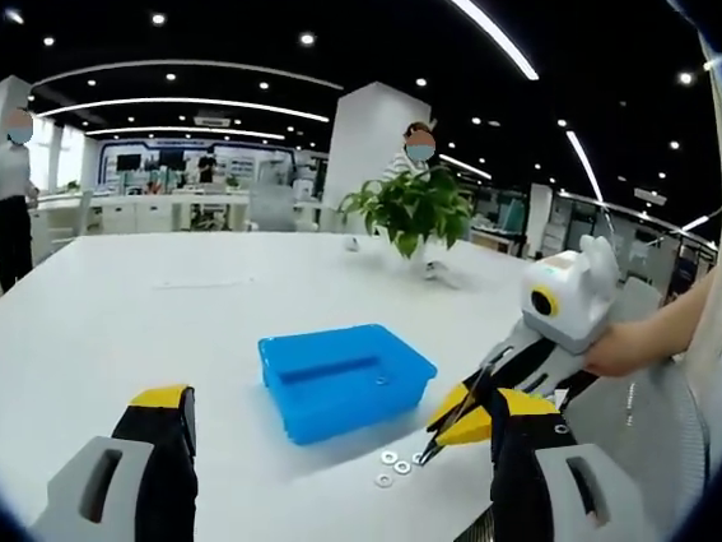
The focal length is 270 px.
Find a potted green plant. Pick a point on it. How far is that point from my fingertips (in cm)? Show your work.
Where the fingertips would meet: at (354, 387), depth ~ 11.6 cm
Potted green plant: at (423, 207), depth ~ 70.1 cm
Forward = object depth - fingertip depth = 70.1 - 11.6 = 58.5 cm
Right of the fingertips ~ 20.5 cm
Down from the fingertips ~ -20.7 cm
Straight-line distance = sqrt(forward**2 + right**2 + down**2) = sqrt(58.5**2 + 20.5**2 + (-20.7)**2) = 65.4 cm
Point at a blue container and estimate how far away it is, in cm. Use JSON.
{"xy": [338, 381], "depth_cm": 30.2}
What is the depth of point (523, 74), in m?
1.974
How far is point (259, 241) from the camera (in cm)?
96.2
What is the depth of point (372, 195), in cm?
80.2
